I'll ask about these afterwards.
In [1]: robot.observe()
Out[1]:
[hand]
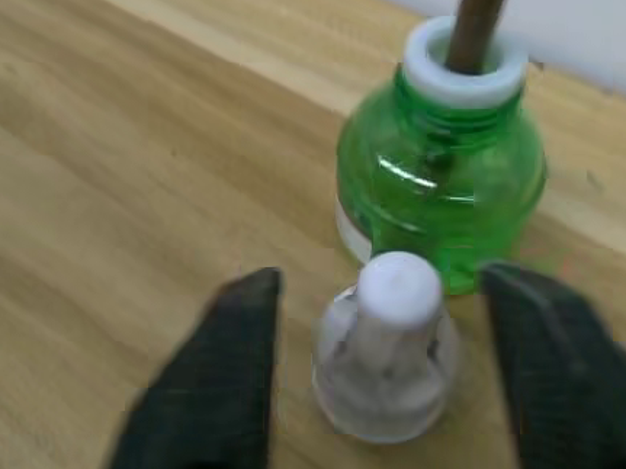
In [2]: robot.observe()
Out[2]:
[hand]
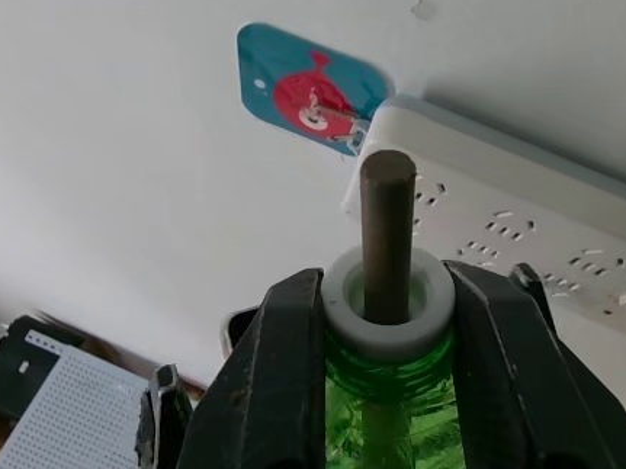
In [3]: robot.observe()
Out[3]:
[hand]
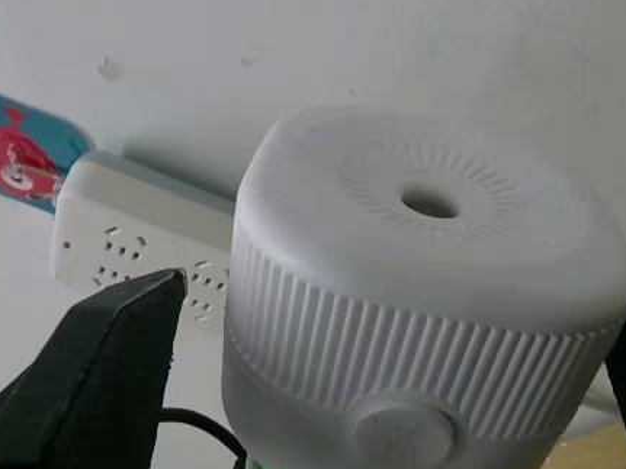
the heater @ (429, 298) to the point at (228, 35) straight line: 16.3 cm
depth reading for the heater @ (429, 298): 6.6 cm
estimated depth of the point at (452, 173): 9.1 cm
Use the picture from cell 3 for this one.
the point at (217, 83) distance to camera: 21.9 cm
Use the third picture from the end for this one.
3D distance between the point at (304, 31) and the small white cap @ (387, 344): 13.4 cm
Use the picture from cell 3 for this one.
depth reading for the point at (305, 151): 8.8 cm
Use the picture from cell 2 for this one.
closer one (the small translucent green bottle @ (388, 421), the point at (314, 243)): the small translucent green bottle @ (388, 421)
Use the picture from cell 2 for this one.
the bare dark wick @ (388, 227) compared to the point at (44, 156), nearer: the bare dark wick @ (388, 227)
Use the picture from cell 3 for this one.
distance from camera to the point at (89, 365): 6.7 cm
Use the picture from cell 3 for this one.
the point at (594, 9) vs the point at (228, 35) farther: the point at (228, 35)
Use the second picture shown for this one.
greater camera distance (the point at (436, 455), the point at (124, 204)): the point at (124, 204)
